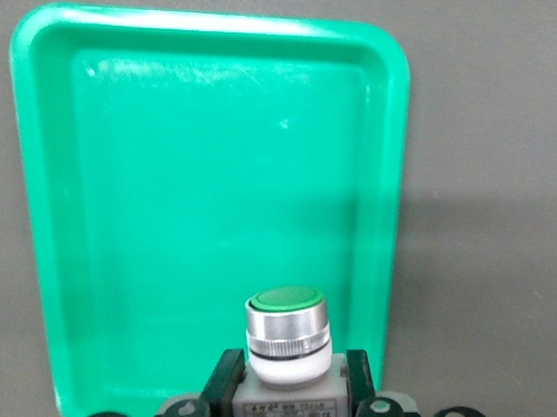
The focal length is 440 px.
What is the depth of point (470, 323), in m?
0.380
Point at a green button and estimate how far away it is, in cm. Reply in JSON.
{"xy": [289, 297], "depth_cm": 15.0}
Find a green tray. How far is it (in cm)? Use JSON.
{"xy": [211, 157], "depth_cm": 32.9}
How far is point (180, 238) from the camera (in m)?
0.345
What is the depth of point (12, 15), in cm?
29.7
